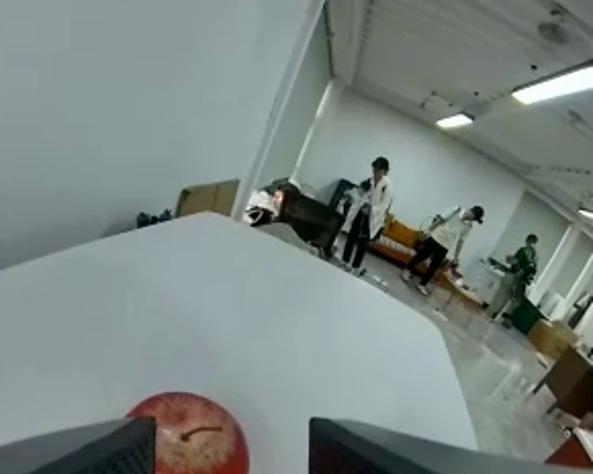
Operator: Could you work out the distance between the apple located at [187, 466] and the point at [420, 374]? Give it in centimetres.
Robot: 40.2 centimeters or so.
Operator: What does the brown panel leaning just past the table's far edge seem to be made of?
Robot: It looks like cardboard or thin wood.
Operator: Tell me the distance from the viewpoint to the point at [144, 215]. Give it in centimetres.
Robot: Its depth is about 68.2 centimeters.
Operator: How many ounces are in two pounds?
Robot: There are 32 ounces in two pounds.
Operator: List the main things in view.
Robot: apple, white table, gripper jaws, three people, ceiling lights, boxes
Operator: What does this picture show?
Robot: A gripper is over a red apple on a white table, with three people standing farther back in a bright, cluttered room.
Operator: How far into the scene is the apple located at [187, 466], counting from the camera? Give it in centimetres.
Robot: Looks like 11.5 centimeters.
